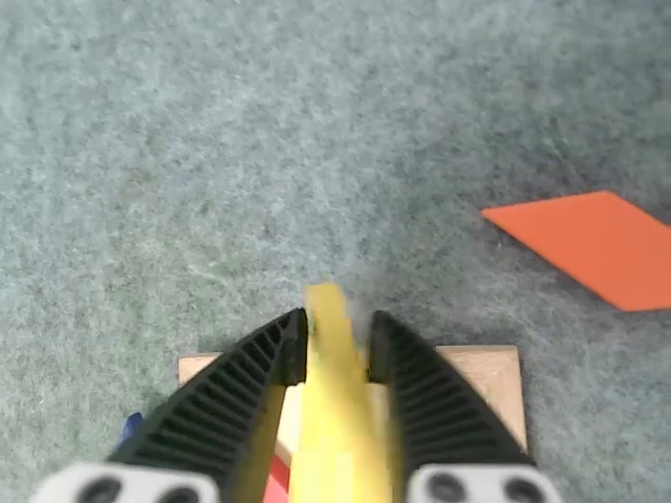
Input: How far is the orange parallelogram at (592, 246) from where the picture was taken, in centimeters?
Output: 13.6
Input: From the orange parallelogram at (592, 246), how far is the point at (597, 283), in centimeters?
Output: 1.1
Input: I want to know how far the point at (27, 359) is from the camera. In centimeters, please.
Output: 22.9
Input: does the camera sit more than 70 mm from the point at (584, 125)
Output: yes
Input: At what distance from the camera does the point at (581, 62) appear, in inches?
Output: 5.7
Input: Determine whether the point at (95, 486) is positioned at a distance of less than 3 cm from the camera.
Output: no
